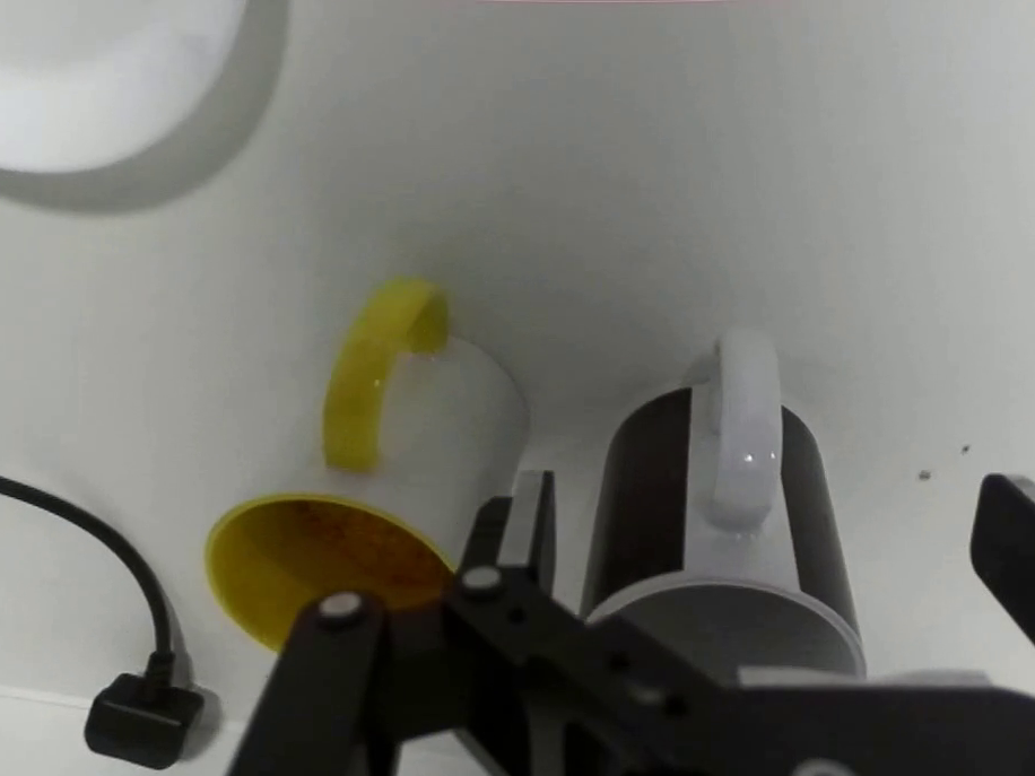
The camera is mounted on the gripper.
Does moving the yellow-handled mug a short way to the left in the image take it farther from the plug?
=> no
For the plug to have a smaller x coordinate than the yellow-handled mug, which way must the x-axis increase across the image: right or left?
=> right
